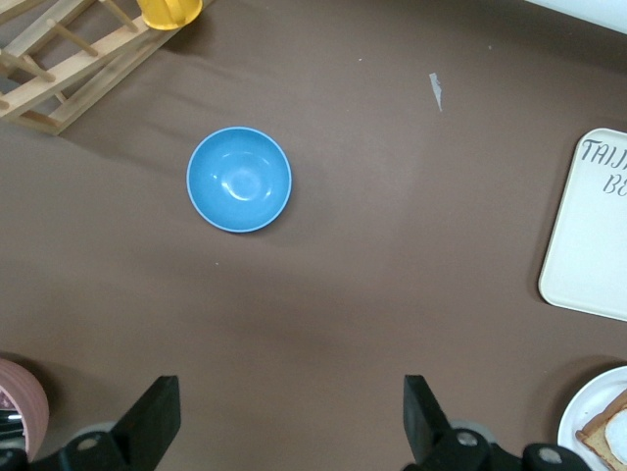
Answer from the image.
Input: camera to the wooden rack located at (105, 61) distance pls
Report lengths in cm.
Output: Looks like 46.5 cm.
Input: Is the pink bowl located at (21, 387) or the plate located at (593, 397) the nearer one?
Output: The pink bowl is closer to the camera.
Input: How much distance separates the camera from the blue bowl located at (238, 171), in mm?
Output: I'd estimate 522 mm.
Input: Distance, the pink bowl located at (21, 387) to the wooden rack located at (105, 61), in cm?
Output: Approximately 43.3 cm.
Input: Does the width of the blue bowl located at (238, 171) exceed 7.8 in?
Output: no
